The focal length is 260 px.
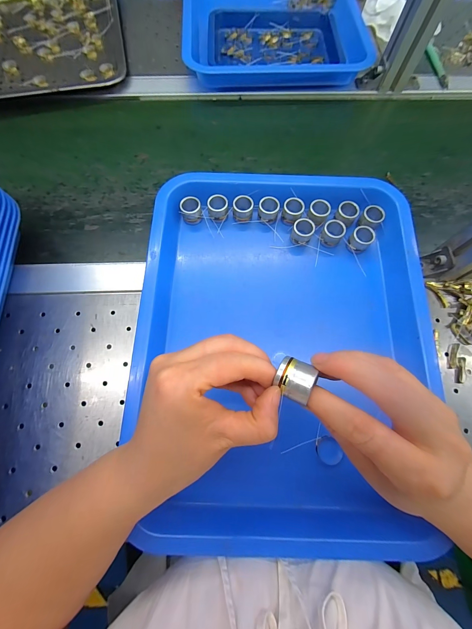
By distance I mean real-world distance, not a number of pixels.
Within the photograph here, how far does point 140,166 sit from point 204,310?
0.242 meters

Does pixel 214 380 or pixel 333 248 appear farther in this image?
pixel 333 248

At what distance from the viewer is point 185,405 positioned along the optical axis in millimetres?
137

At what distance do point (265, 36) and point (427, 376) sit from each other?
1.921 ft

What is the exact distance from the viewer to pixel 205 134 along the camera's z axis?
0.394m

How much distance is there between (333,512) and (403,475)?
164 mm

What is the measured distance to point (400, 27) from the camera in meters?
0.366

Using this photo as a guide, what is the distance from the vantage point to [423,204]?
0.362m

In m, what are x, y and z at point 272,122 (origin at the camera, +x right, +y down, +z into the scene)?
(0.058, -0.302, 0.408)

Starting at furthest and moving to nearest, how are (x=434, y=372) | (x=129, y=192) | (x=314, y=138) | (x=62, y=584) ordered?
(x=314, y=138) > (x=129, y=192) > (x=434, y=372) > (x=62, y=584)

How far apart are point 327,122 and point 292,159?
4.63 inches

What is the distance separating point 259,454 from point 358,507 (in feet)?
0.331

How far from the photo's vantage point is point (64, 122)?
39.6cm

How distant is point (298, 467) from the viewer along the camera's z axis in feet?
0.865

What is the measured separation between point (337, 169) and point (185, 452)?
1.342 feet

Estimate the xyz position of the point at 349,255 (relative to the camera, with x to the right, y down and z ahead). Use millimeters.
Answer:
(138, -72, 317)

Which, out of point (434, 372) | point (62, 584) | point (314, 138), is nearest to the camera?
point (62, 584)

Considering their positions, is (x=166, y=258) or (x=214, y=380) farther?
(x=166, y=258)

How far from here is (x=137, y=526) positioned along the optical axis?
216 millimetres

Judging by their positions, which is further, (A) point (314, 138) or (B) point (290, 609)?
(A) point (314, 138)

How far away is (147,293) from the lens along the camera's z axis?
271mm

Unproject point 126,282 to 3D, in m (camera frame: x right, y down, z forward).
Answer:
(-0.135, -0.039, 0.320)

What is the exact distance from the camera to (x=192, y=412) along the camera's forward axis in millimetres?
140
